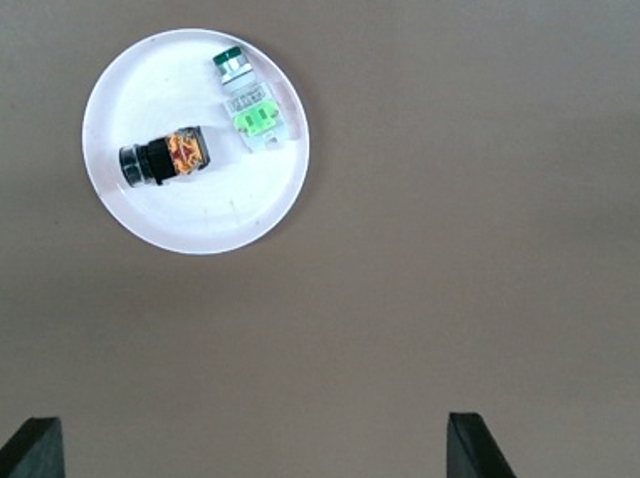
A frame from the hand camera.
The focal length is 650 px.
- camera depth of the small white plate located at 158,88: 533 mm
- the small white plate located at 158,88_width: 185 mm
